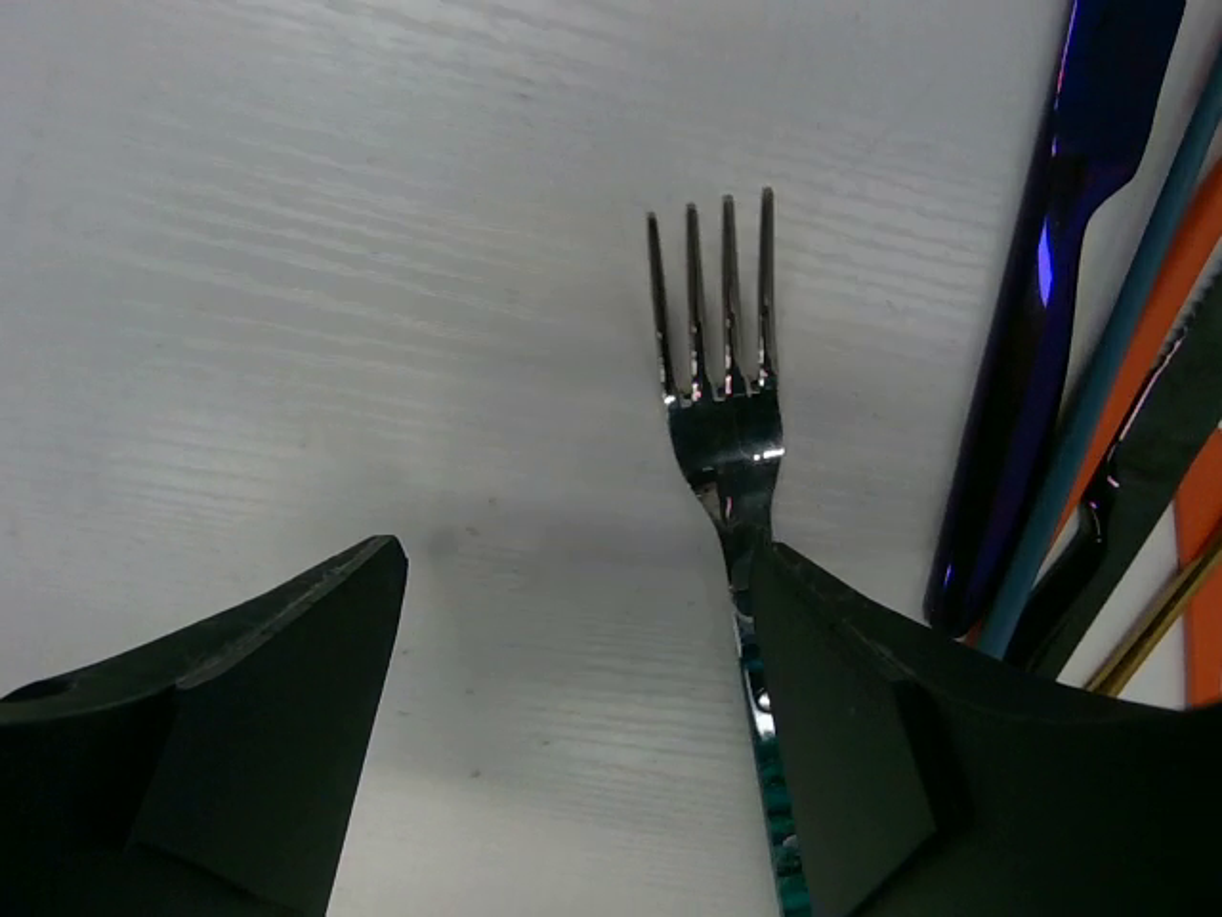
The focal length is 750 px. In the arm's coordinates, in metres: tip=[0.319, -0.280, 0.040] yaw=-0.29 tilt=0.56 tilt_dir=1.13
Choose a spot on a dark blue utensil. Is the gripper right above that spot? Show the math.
Dark blue utensil: at (1093, 138)
Spot straight below the gripper: (572, 526)
Offset right in the image ≈ 0.098 m
Offset up in the image ≈ 0.078 m
Image right, in the arm's axes = (cos(yaw), sin(yaw)) = (cos(-0.29), sin(-0.29)) = (0.958, -0.286)
Image up, in the arm's axes = (-sin(yaw), cos(yaw)) = (0.286, 0.958)
Move = offset right × image right + offset up × image up = 0.098 × (0.958, -0.286) + 0.078 × (0.286, 0.958) = (0.116, 0.047) m
Goal = tip + move = (0.319, -0.280) + (0.116, 0.047) = (0.435, -0.233) m
Length of the move = √(0.116² + 0.047²) = 0.125 m
Lined up (within 0.02 m)? 0.125 ≥ 0.02, so no
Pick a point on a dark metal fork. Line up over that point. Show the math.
Dark metal fork: at (728, 440)
Spot straight below the gripper: (572, 526)
Offset right in the image ≈ 0.033 m
Offset up in the image ≈ 0.019 m
Image right, in the arm's axes = (cos(yaw), sin(yaw)) = (cos(-0.29), sin(-0.29)) = (0.958, -0.286)
Image up, in the arm's axes = (-sin(yaw), cos(yaw)) = (0.286, 0.958)
Move = offset right × image right + offset up × image up = 0.033 × (0.958, -0.286) + 0.019 × (0.286, 0.958) = (0.037, 0.009) m
Goal = tip + move = (0.319, -0.280) + (0.037, 0.009) = (0.356, -0.271) m
Length of the move = √(0.037² + 0.009²) = 0.038 m
Lined up before the move (within 0.02 m)? 0.038 ≥ 0.02, so no
